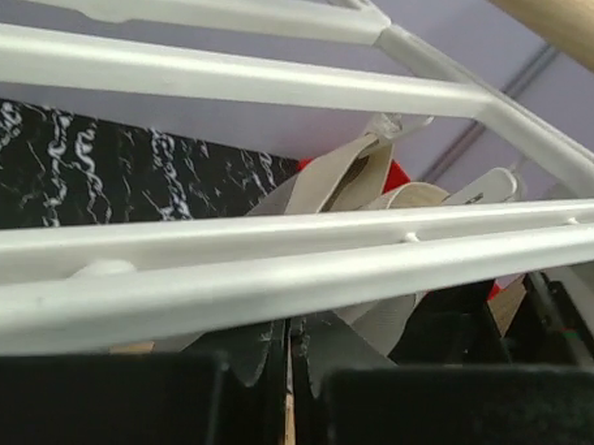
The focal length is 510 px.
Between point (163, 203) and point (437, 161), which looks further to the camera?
point (437, 161)

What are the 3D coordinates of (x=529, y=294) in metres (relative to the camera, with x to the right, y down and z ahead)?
(0.121, 0.038, 0.264)

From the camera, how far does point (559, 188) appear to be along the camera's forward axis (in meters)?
0.208

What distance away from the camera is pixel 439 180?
4.023 feet

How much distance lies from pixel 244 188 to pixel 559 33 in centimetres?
75.0

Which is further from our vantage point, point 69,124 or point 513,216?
point 69,124

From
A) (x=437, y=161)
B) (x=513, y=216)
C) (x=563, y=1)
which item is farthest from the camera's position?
(x=437, y=161)

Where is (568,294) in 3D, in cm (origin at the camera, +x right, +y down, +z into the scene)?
(12.8, 3.4, 23.9)

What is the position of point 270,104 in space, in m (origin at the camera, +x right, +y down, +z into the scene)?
(-0.049, -0.218, 0.934)

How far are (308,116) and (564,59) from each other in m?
0.523

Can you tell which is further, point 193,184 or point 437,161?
point 437,161

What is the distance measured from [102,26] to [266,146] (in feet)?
1.285

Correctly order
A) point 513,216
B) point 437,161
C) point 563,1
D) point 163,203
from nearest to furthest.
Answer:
1. point 513,216
2. point 563,1
3. point 163,203
4. point 437,161

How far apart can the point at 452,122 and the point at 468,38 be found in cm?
22.7

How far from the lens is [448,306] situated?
0.301m

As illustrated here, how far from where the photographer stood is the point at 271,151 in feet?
3.412

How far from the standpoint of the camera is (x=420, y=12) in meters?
0.854

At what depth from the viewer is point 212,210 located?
33.44 inches

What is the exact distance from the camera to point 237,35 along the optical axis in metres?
0.795

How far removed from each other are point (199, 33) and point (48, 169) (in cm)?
30.5

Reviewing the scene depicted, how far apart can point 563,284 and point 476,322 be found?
0.239 feet

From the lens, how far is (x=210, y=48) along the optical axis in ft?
2.626

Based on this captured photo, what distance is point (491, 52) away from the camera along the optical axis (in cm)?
97.5
